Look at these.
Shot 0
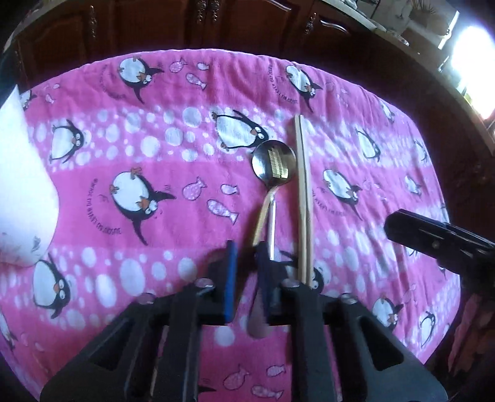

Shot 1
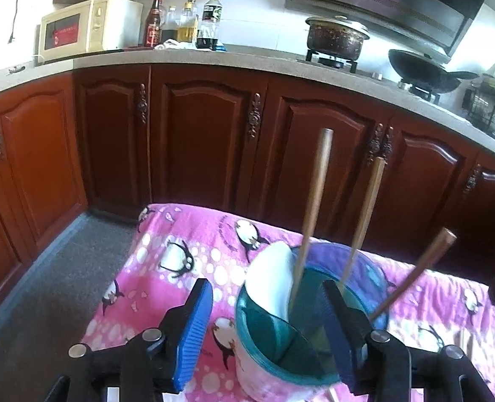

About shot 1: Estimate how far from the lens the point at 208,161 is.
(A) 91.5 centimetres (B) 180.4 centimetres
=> (A) 91.5 centimetres
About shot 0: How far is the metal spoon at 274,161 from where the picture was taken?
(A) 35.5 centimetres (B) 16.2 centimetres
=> (B) 16.2 centimetres
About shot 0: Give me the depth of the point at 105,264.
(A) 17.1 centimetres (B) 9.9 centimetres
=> (B) 9.9 centimetres
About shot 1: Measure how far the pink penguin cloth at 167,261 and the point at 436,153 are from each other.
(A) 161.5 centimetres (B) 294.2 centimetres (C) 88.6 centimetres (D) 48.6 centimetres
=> (C) 88.6 centimetres
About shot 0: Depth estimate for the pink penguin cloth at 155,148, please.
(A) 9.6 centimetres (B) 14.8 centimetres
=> (B) 14.8 centimetres
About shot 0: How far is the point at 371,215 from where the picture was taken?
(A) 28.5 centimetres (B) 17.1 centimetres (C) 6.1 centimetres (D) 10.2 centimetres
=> (B) 17.1 centimetres
